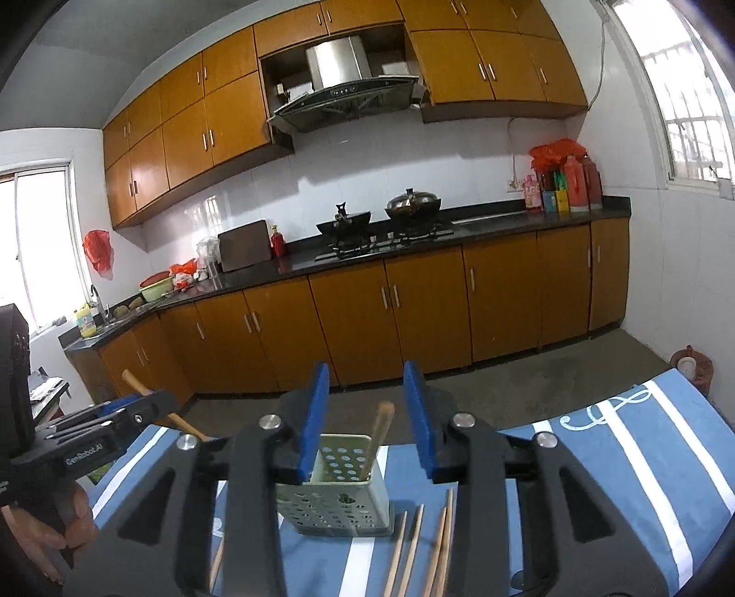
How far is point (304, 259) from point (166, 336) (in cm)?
111.9

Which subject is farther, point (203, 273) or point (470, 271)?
point (203, 273)

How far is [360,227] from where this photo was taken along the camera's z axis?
1.508 m

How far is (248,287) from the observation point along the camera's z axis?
4.635 ft

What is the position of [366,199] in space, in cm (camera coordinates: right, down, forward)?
(0.3, -66.0, 177.1)

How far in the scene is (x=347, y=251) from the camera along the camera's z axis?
1457 mm

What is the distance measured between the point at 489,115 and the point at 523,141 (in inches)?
12.49

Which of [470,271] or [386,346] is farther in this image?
[386,346]

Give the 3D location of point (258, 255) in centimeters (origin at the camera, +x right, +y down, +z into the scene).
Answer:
(-75.7, -31.2, 187.7)

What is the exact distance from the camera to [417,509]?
0.284 metres

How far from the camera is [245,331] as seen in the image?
59.12 inches

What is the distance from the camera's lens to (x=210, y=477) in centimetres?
6.3

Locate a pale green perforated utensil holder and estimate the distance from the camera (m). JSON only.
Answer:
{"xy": [338, 487], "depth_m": 0.211}

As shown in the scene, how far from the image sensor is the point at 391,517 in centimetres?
26.9

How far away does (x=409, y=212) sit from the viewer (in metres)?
1.437

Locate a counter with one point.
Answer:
(460, 230)

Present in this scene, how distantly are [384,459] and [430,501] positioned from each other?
0.107 metres

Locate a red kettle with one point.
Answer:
(694, 368)

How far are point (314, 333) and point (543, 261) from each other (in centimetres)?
126.8
